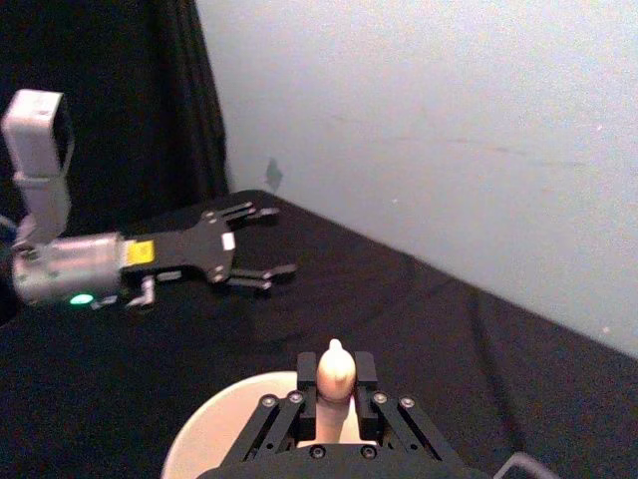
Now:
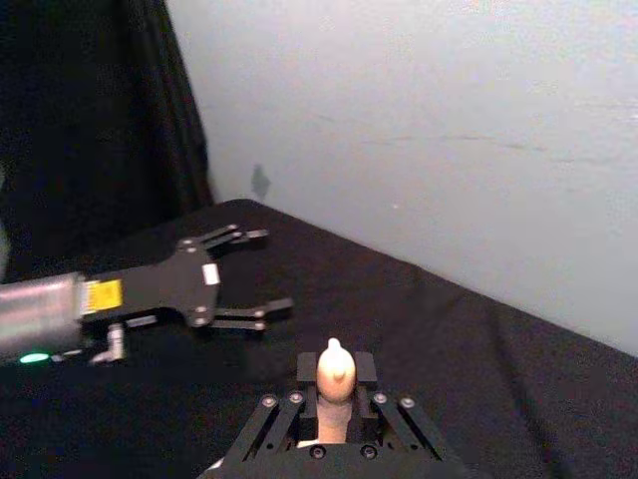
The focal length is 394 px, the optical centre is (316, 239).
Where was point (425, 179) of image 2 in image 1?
[422, 176]
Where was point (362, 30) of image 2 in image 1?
[373, 40]
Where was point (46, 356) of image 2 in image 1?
[90, 300]
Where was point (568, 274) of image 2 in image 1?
[542, 266]
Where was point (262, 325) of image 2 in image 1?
[270, 285]
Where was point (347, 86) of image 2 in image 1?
[357, 89]
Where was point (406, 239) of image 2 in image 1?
[403, 232]
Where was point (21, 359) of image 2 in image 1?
[72, 300]
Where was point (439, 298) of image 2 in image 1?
[428, 284]
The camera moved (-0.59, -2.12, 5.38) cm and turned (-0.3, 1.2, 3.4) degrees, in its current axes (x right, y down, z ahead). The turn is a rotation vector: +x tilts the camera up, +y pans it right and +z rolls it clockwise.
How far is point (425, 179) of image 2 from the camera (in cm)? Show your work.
Same point in image 1: (422, 176)
Lens distortion: small
Without the rotation = (422, 176) rotated by (0.3, -1.2, -3.4) degrees = (409, 168)
Parallax in x = 409 − 425 = -16 px
Pixels from centre = 409 − 316 = 93 px
Depth = (focal length × move right − pixels from centre × move ahead) ÷ parallax = (394 × (-0.59) − 93 × 5.38) ÷ (-16) = (-232.46 − 500.34) ÷ (-16) = -732.8 ÷ (-16) = 45.8 cm
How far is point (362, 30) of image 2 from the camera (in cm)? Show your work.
Same point in image 1: (373, 40)
Lens distortion: small
Without the rotation = (373, 40) rotated by (0.3, -1.2, -3.4) degrees = (353, 35)
Parallax in x = 353 − 362 = -9 px, too small to triangulate
Depth by eye ≈ 44.7 cm
